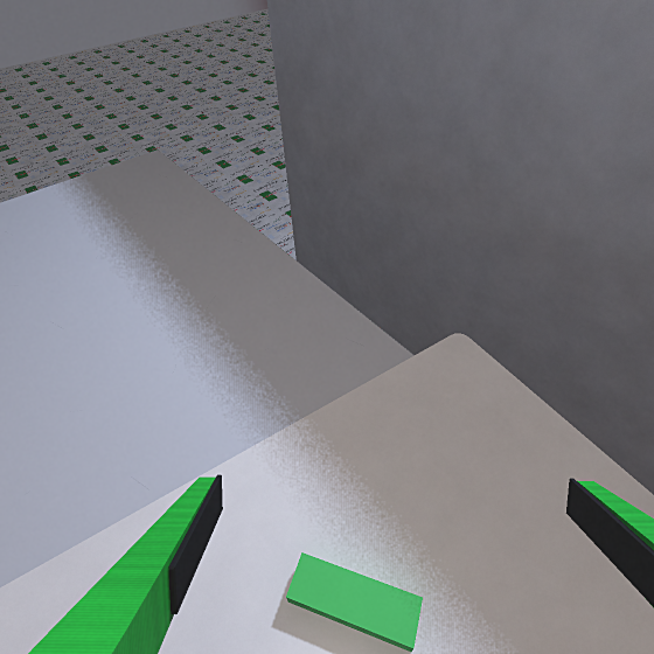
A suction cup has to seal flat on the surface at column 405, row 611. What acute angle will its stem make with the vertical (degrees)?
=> 0°.
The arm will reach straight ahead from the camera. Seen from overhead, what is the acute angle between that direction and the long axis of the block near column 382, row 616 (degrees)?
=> 68°.
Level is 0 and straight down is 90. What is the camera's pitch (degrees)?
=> 47°.
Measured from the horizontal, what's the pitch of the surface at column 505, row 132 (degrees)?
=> 90°.
